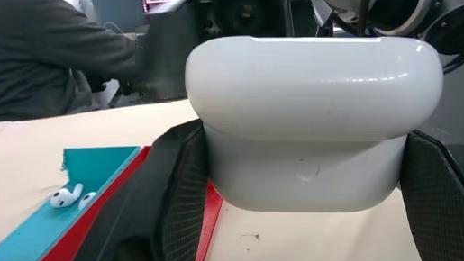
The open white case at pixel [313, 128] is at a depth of 7.5 cm.
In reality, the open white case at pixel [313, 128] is 4.7 cm wide.
